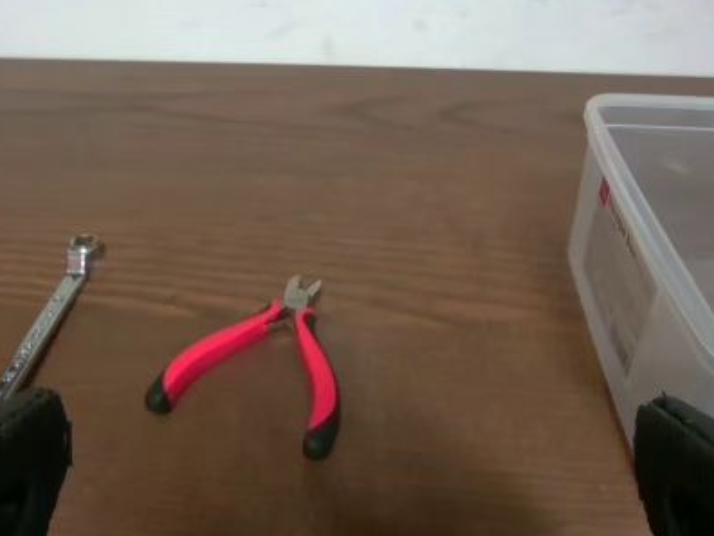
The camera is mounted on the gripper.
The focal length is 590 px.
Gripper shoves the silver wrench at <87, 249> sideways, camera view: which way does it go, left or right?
Left
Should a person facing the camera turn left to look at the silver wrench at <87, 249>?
No
